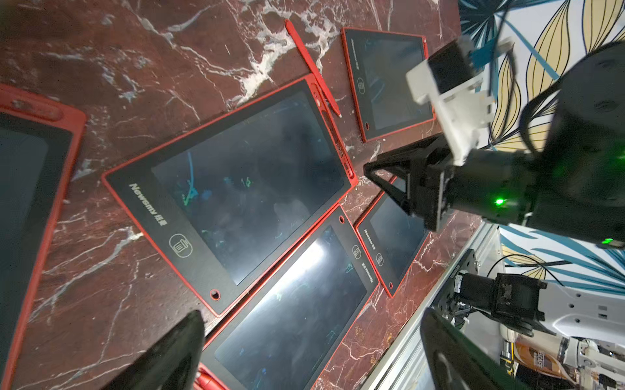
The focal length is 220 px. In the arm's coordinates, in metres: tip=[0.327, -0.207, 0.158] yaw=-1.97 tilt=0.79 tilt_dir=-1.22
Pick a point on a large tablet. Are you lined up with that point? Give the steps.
Large tablet: at (224, 195)
Where the gripper would land if lowered straight down: (224, 256)
Error right in the picture ≈ -0.001 m
Error up in the picture ≈ 0.053 m
Picture right, in the arm's axes = (cos(yaw), sin(yaw)) = (cos(-1.97), sin(-1.97)) = (-0.389, -0.921)
Picture up, in the arm's axes = (-sin(yaw), cos(yaw)) = (0.921, -0.389)
Move = error right · picture right + error up · picture up = -0.001 · (-0.389, -0.921) + 0.053 · (0.921, -0.389) = (0.049, -0.020) m
Target = tip + move = (0.327, -0.207) + (0.049, -0.020) = (0.376, -0.227) m
Length of the move = √(0.049² + (-0.020)²) = 0.053 m
Lined up (within 0.02 m)? 0.053 ≥ 0.02, so no
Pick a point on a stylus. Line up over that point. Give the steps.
Stylus: at (304, 53)
Where the gripper would land if lowered straight down: (224, 256)
Error right in the picture ≈ 0.085 m
Error up in the picture ≈ 0.210 m
Picture right, in the arm's axes = (cos(yaw), sin(yaw)) = (cos(-1.97), sin(-1.97)) = (-0.389, -0.921)
Picture up, in the arm's axes = (-sin(yaw), cos(yaw)) = (0.921, -0.389)
Move = error right · picture right + error up · picture up = 0.085 · (-0.389, -0.921) + 0.210 · (0.921, -0.389) = (0.160, -0.160) m
Target = tip + move = (0.327, -0.207) + (0.160, -0.160) = (0.487, -0.367) m
Length of the move = √(0.160² + (-0.160)²) = 0.226 m
Lined up already (within 0.02 m)? 0.226 ≥ 0.02, so no
